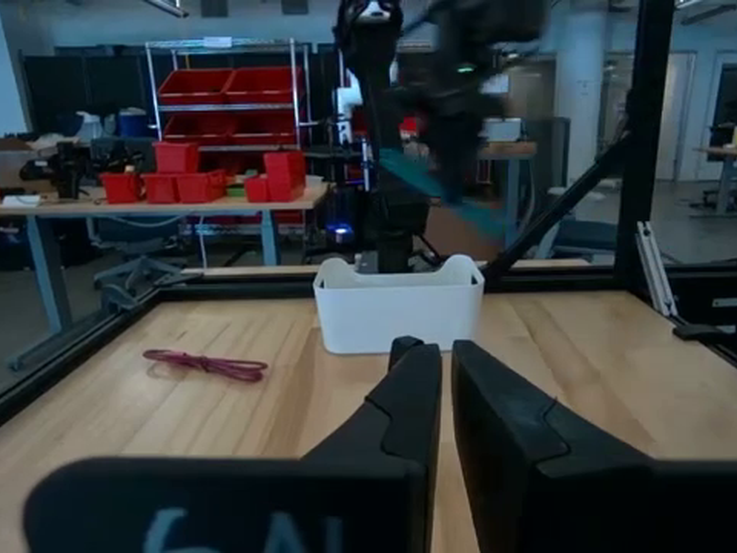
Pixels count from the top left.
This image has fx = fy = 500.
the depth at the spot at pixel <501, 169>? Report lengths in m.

~2.601 meters.

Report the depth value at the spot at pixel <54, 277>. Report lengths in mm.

~2791 millimeters.

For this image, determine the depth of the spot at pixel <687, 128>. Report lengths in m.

~4.794 meters.

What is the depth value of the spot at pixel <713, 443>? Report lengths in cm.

~38.5 centimeters.

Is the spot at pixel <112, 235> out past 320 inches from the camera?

No.

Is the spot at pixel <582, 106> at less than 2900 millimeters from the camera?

No.

